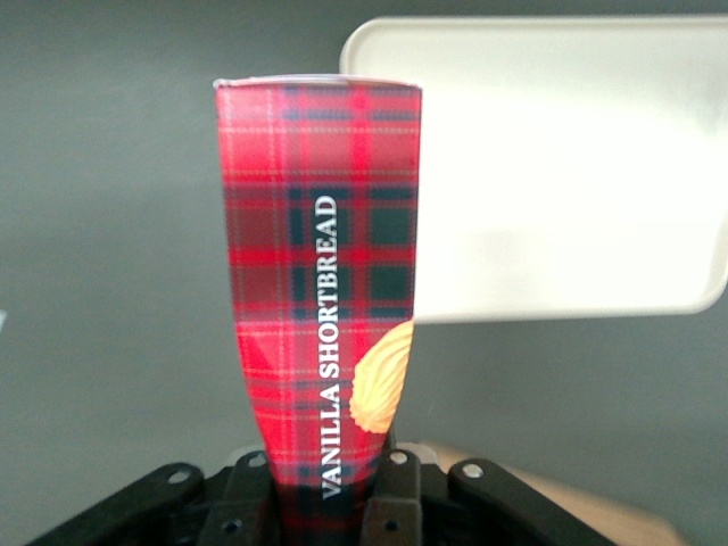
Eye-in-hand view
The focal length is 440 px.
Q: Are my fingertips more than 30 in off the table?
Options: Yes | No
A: No
